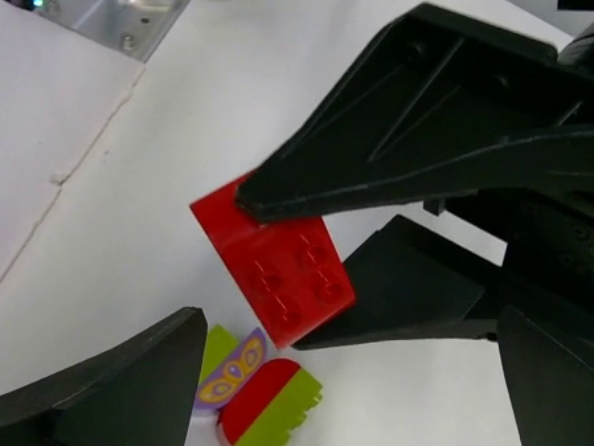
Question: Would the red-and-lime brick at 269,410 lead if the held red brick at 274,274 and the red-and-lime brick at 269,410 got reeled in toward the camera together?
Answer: no

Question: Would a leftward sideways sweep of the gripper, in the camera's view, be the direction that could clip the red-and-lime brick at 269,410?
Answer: yes

